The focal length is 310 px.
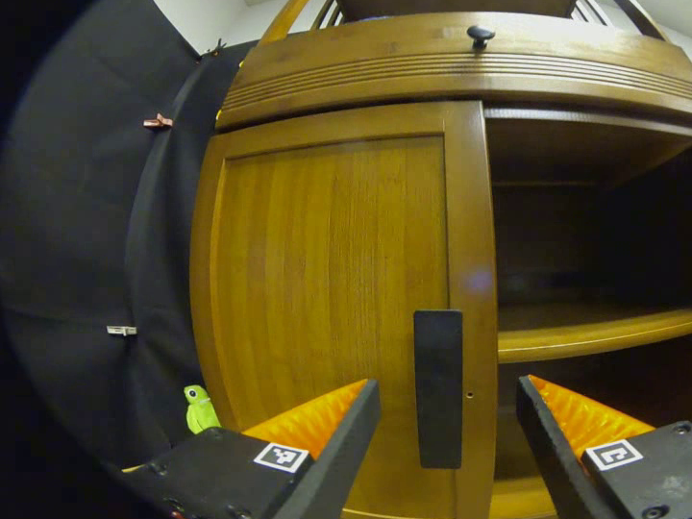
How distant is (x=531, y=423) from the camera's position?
97 mm

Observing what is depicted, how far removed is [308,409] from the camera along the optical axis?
4.81 inches

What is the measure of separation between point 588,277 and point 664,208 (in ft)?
0.938

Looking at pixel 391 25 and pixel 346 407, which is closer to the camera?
pixel 346 407

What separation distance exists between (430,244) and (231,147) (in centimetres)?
23.0

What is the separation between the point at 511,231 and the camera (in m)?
0.541

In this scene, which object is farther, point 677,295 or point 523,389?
point 677,295

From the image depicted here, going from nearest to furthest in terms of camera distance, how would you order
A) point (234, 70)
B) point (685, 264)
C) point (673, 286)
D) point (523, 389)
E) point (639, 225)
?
point (523, 389) → point (685, 264) → point (673, 286) → point (639, 225) → point (234, 70)

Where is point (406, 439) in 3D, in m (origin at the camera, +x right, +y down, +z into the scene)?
(0.037, 0.179, 0.224)

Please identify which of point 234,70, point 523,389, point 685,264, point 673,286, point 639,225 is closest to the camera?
point 523,389

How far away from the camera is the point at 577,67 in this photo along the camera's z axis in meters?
0.173

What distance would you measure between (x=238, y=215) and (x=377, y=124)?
0.157 metres

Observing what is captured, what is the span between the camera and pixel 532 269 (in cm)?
52.7

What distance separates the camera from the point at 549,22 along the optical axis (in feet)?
0.604

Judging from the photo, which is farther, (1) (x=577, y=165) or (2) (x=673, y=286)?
(1) (x=577, y=165)

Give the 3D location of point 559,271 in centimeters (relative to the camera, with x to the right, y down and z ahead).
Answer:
(42.2, 3.5, 50.6)

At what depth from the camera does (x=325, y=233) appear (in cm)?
25.0

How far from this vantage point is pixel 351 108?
0.256 metres

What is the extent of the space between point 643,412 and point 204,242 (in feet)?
2.118

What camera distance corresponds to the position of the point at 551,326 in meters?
0.268

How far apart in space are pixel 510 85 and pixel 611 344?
273 millimetres

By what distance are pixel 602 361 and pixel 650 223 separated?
14.97 inches

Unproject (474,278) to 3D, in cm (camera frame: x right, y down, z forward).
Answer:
(9.2, 1.7, 20.8)
